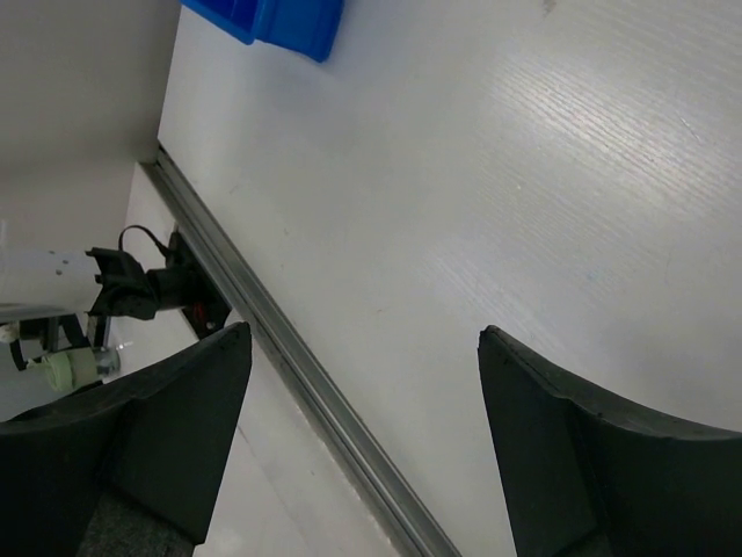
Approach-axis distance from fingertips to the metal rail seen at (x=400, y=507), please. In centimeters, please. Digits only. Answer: 2.8
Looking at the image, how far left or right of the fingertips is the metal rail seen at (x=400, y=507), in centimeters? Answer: 2.4 to the right
